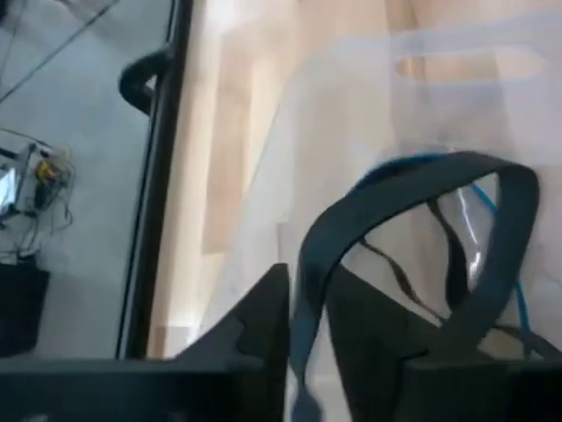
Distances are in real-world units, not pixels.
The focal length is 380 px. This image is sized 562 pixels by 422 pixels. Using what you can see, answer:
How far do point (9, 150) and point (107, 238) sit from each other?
1.87 m

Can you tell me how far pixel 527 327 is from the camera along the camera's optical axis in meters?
0.16

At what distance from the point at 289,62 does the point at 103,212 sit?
216.6cm

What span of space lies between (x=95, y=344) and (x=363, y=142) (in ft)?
6.61

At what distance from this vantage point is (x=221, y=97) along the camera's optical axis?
1.135 ft

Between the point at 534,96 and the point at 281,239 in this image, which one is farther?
the point at 281,239

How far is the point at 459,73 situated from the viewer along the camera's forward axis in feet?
0.71

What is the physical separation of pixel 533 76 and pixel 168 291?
28.4cm

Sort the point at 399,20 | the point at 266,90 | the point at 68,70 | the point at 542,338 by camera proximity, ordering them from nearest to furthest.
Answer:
the point at 542,338
the point at 399,20
the point at 266,90
the point at 68,70

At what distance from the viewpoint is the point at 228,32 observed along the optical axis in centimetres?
37.1

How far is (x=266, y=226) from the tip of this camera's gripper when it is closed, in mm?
161

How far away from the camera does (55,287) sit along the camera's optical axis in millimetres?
2267

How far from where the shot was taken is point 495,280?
0.17 metres

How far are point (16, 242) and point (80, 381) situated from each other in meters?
3.39

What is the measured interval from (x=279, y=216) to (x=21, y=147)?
3687mm

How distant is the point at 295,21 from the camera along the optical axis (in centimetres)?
31.6

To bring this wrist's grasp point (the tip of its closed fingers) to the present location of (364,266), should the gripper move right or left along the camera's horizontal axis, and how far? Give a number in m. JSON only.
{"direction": "right", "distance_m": 0.039}

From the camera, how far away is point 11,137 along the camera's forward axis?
134.65 inches

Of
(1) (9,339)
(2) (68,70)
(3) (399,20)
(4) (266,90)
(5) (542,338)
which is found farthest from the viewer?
(2) (68,70)

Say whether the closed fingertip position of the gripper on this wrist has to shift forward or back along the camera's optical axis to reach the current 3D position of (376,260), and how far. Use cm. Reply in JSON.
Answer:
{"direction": "forward", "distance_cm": 10.2}

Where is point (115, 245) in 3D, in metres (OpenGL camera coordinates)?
(-0.891, -0.186, -2.016)

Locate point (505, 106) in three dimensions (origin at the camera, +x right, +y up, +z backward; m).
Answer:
(0.116, 0.054, -0.198)

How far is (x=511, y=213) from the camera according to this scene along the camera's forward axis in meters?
0.17

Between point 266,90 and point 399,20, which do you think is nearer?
point 399,20

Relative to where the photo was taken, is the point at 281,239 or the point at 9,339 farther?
the point at 9,339

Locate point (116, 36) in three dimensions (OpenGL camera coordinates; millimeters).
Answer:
(-1247, 1317, -2841)

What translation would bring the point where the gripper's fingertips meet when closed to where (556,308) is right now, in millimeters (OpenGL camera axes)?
(108, -21, -51)
